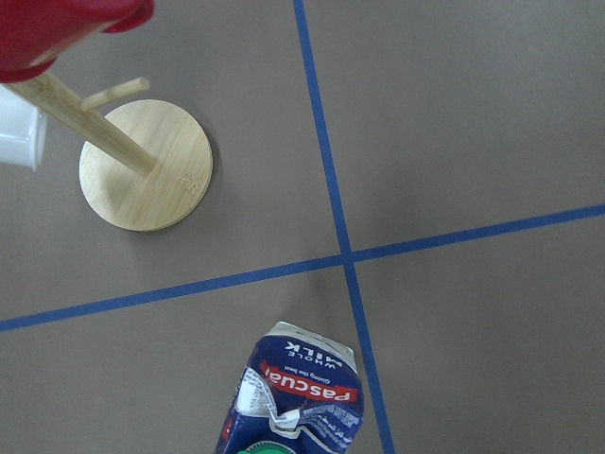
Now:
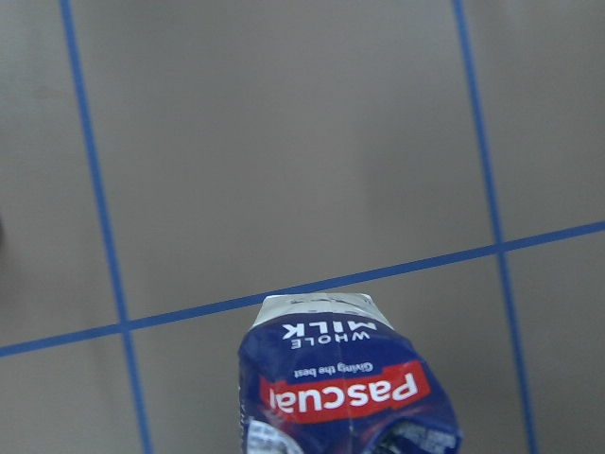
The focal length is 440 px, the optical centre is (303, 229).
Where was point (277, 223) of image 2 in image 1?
[509, 149]
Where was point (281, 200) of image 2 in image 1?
[512, 125]
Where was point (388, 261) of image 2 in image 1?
out of view
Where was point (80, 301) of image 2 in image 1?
[297, 230]
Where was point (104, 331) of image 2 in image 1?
[322, 263]
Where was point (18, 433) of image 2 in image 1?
[224, 377]
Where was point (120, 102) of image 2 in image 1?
[341, 30]
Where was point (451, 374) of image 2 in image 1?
out of view
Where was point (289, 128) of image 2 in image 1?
[517, 52]
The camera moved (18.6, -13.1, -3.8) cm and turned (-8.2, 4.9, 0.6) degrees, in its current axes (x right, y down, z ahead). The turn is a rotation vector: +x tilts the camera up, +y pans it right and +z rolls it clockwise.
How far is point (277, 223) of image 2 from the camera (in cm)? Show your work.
Match in image 1: (509, 149)
Lens distortion: small
With the camera's turn undone = (509, 149) rotated by (8.2, -4.9, -0.6) degrees = (470, 84)
Disparity in x = 470 - 277 = 193 px
Pixels from centre = 470 - 303 = 167 px
Depth = (focal length · move right - pixels from centre · move ahead) / disparity = (440 · 18.6 - 167 · (-3.8)) / 193 = (8184 - (-634.6)) / 193 = 8818.6 / 193 = 45.7 cm
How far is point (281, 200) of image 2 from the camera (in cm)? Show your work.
Match in image 1: (512, 125)
Lens distortion: small
With the camera's turn undone = (512, 125) rotated by (8.2, -4.9, -0.6) degrees = (474, 59)
Disparity in x = 474 - 281 = 193 px
Pixels from centre = 474 - 303 = 171 px
Depth = (focal length · move right - pixels from centre · move ahead) / disparity = (440 · 18.6 - 171 · (-3.8)) / 193 = (8184 - (-649.8)) / 193 = 8833.8 / 193 = 45.8 cm
